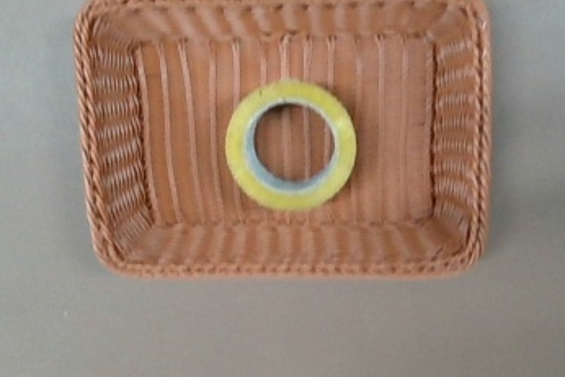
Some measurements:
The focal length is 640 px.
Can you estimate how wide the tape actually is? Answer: 11.2 cm
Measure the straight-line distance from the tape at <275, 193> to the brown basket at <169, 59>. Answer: 16.0 cm
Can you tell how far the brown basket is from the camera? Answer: 58.3 cm
